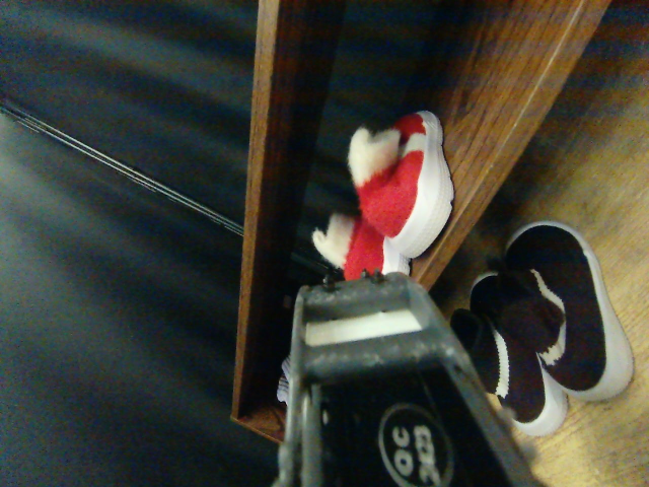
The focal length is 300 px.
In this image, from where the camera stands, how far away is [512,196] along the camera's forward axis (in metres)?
0.26

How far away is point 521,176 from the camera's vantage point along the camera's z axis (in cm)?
25.0

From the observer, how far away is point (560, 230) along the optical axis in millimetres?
201

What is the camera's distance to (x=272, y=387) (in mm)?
416
